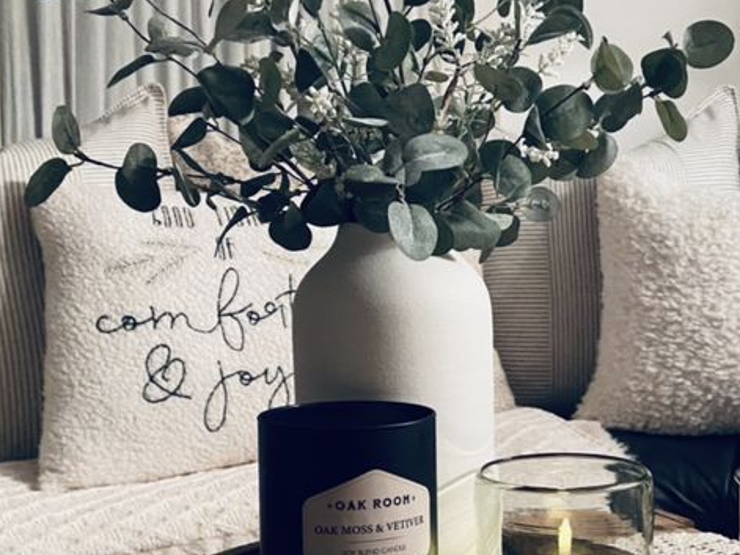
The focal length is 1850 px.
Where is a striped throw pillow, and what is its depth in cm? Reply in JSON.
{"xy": [572, 263], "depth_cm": 238.2}
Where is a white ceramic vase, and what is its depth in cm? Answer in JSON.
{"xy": [402, 354], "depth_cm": 127.3}
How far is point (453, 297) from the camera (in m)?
1.288
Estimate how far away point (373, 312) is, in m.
1.274
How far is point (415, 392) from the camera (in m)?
1.278
